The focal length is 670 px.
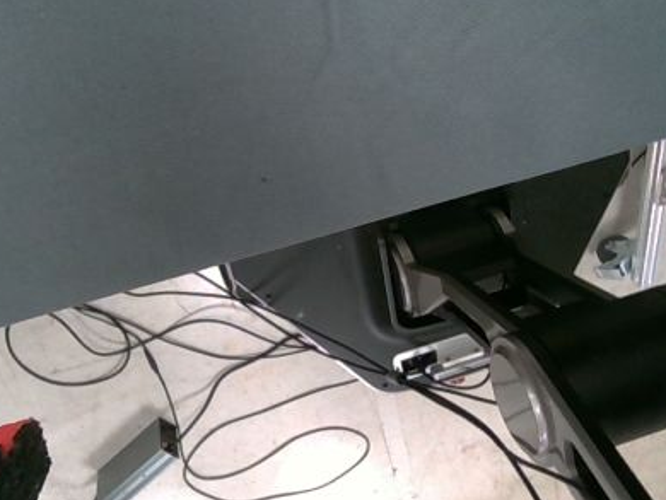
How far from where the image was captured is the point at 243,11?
0.737 feet

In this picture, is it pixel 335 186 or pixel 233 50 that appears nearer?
pixel 233 50

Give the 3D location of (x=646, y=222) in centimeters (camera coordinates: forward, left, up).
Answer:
(149.7, -69.2, 5.9)

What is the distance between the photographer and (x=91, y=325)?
4.397ft

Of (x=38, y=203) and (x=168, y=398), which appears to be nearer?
(x=38, y=203)

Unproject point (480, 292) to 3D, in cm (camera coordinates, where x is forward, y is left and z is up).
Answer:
(77.3, -17.0, -5.0)

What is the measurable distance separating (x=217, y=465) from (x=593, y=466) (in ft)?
4.27

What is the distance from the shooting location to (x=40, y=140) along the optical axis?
0.745ft

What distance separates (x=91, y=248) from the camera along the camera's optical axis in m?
0.25

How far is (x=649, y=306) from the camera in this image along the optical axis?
59.7cm

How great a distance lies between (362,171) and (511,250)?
672 mm

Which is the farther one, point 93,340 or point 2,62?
point 93,340

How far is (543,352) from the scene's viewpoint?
1.870ft

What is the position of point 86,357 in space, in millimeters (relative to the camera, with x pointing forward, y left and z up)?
(1374, 519, -226)

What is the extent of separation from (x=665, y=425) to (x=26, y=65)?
1.891 ft

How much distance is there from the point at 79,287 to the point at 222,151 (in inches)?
3.08

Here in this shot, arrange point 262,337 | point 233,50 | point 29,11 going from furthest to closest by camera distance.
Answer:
point 262,337, point 233,50, point 29,11

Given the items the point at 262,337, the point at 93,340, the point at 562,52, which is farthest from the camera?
the point at 262,337

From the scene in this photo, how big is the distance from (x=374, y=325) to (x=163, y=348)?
59.0 centimetres

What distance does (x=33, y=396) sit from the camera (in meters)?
1.39

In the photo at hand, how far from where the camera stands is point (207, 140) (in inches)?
9.56

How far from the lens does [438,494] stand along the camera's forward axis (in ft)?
6.34

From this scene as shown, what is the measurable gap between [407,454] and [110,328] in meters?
0.90
